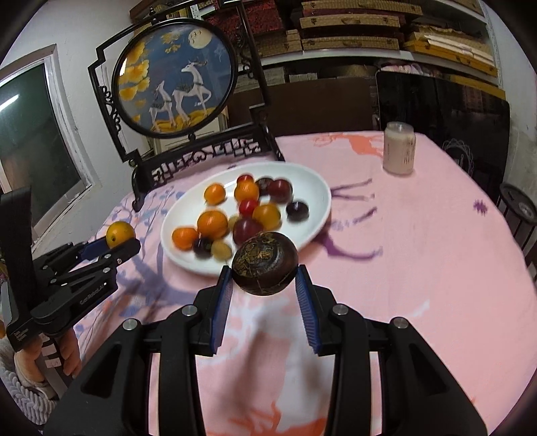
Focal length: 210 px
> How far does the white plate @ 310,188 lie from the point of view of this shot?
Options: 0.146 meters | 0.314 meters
0.314 meters
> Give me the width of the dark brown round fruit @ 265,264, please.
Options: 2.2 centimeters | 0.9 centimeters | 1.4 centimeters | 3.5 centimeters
3.5 centimeters
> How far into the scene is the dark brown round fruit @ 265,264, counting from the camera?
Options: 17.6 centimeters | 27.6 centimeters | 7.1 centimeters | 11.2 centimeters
11.2 centimeters
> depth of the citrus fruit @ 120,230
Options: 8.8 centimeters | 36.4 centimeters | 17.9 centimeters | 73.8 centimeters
17.9 centimeters
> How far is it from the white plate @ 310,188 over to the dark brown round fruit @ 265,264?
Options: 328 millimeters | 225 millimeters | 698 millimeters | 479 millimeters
225 millimeters
